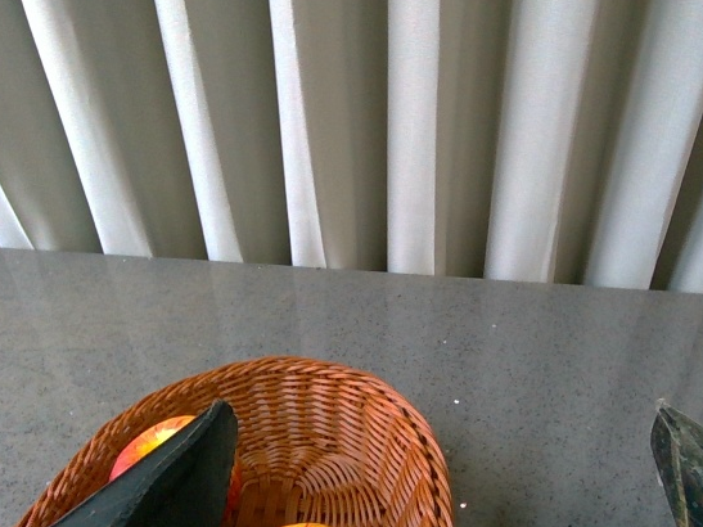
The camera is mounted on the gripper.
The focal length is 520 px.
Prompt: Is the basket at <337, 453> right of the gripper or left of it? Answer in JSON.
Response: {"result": "left"}

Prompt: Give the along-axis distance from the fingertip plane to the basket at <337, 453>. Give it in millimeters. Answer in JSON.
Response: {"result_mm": 210}

